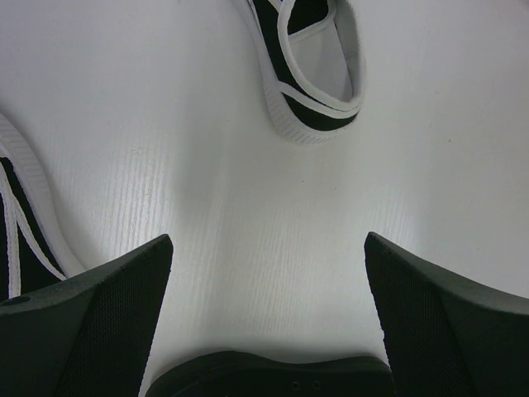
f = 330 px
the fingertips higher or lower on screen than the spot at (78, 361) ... higher
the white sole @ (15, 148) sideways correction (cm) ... left by 19.0
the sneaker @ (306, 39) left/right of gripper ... right
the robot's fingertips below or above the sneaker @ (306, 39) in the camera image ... below
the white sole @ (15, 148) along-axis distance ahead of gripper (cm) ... 10.3
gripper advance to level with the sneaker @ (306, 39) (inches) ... 7.3
